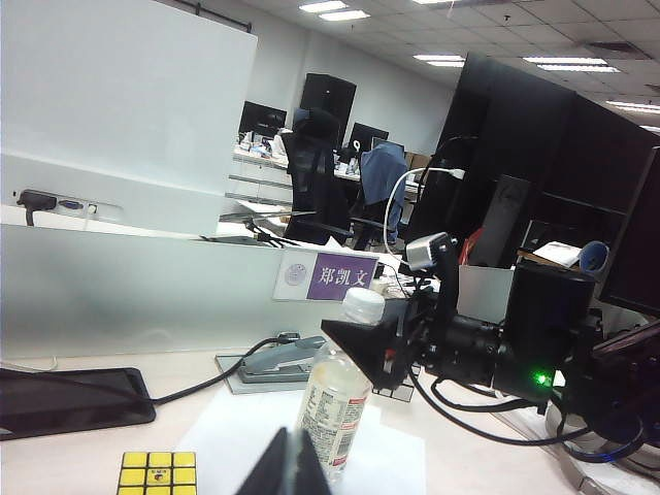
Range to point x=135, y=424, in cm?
Approximately 49.7cm.
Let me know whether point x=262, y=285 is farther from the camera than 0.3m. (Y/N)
Y
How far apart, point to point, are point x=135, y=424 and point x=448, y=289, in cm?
Roughly 35.5cm in a straight line.
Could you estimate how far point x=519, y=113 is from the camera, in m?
I'd say 1.066m.
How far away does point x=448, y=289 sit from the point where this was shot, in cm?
41.7cm, roughly.
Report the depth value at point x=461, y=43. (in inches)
About 230.5in.
